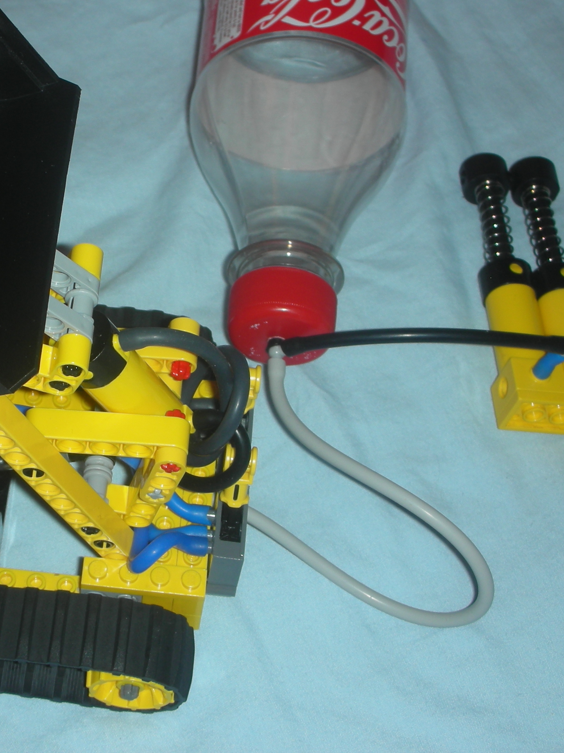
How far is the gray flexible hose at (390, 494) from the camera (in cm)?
46.3
